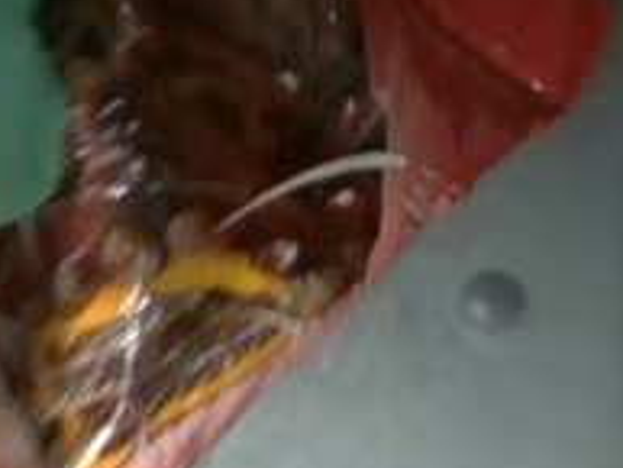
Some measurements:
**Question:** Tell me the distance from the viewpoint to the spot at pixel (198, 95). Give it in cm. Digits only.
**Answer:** 8.3

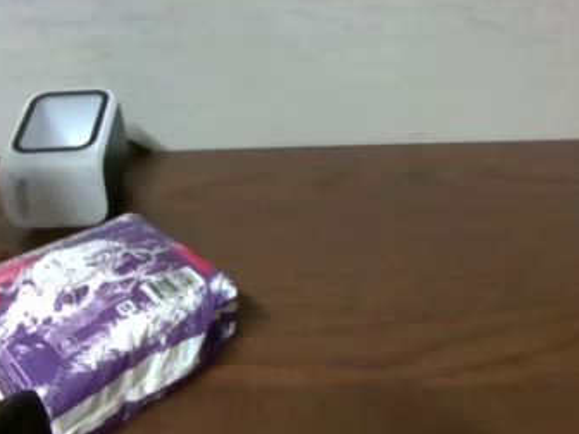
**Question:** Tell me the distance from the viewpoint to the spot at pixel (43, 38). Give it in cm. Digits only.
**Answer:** 57.1

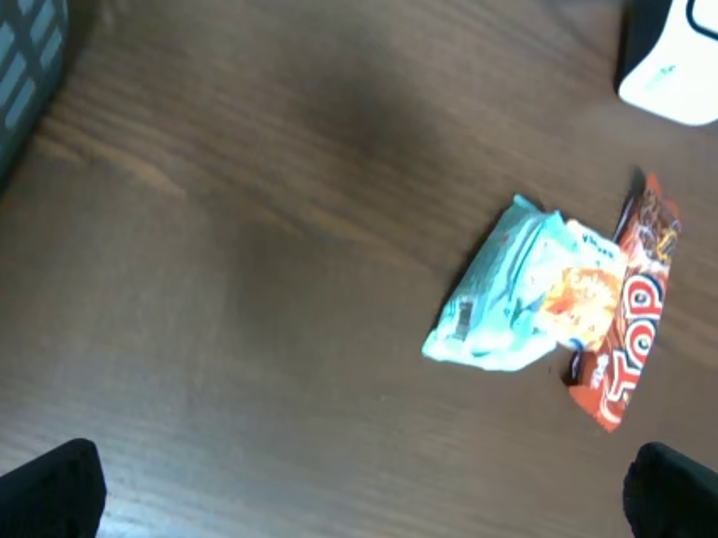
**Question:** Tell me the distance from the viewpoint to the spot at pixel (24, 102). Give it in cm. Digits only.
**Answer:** 28.3

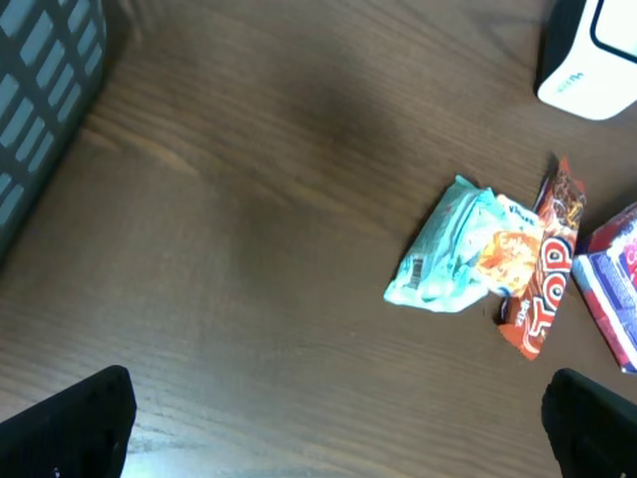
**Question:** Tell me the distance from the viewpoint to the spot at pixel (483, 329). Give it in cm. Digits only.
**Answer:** 35.8

